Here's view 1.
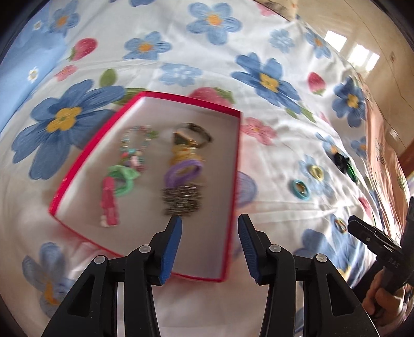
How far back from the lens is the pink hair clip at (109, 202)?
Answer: 15.9 cm
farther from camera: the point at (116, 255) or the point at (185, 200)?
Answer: the point at (185, 200)
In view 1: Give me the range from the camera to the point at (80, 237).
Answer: 12.3 cm
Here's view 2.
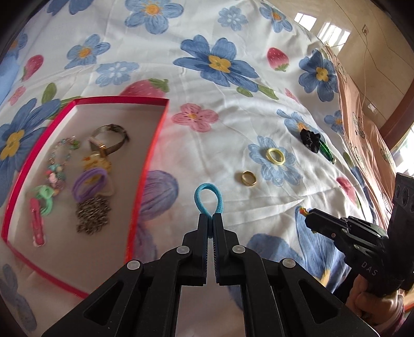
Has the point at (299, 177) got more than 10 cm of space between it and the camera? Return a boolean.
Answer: true
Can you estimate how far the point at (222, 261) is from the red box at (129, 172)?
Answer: 15.7 cm
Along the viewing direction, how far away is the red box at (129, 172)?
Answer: 18.1 cm
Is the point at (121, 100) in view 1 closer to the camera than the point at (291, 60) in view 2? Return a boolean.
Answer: true
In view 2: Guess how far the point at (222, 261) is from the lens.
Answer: 7.2 cm
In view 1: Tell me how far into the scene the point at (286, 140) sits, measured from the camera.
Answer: 32.6 cm
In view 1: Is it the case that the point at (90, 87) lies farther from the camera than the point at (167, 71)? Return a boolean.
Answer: false
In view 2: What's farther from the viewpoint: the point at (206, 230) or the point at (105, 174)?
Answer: the point at (105, 174)
